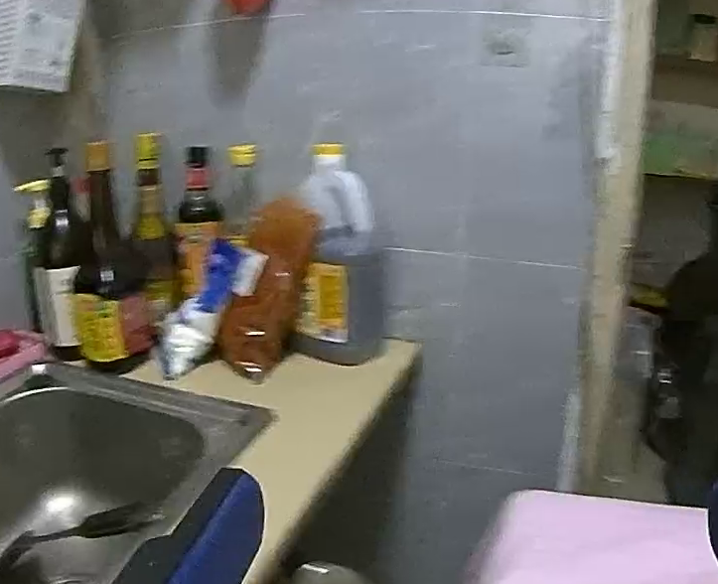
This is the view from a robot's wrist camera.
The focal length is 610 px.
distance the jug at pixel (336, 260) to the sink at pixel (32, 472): 45.3 cm.
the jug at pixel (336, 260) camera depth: 68.7 cm.
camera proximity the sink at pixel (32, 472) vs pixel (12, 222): The sink at pixel (32, 472).
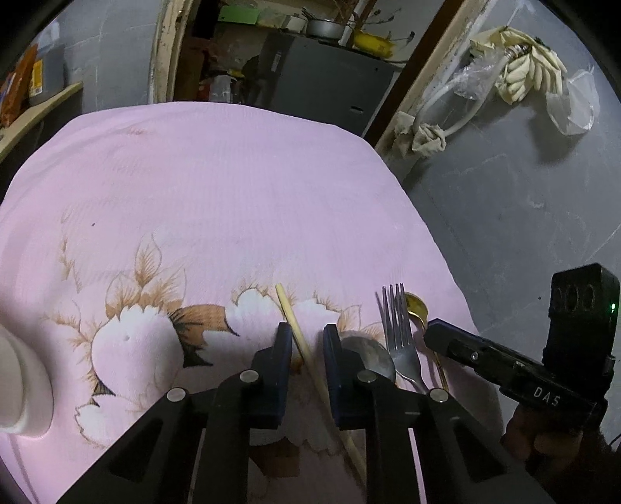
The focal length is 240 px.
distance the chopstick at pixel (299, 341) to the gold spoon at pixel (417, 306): 9.9 cm.
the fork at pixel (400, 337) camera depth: 14.7 cm.
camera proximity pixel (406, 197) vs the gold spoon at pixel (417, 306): The gold spoon at pixel (417, 306).
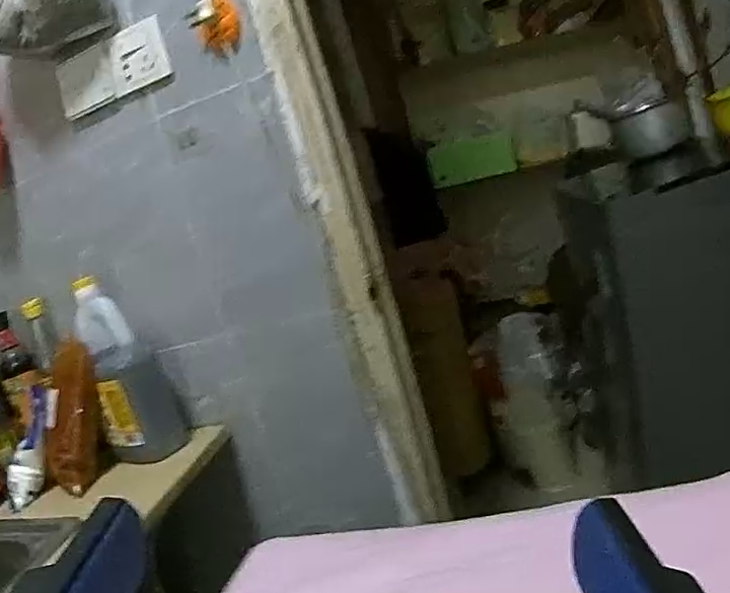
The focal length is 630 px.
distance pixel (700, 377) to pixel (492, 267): 93.8 cm.
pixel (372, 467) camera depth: 80.6 cm.
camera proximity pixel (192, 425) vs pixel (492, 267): Pixel (192, 425).
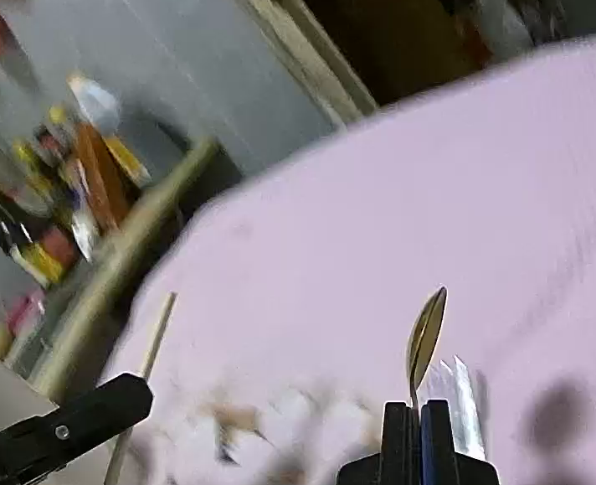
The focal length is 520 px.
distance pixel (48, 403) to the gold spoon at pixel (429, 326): 26.5 cm.
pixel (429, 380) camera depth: 19.5 cm.
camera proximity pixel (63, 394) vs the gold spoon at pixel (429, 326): The gold spoon at pixel (429, 326).
